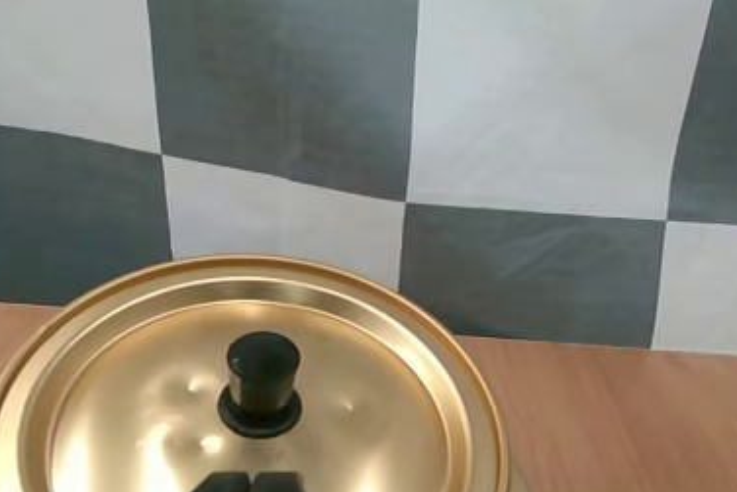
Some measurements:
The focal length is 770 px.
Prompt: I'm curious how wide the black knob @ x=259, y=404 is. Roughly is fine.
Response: 20 mm or so.

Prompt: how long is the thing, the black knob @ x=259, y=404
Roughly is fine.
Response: Approximately 34 mm.

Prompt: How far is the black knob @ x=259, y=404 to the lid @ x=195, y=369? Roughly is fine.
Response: ~41 mm

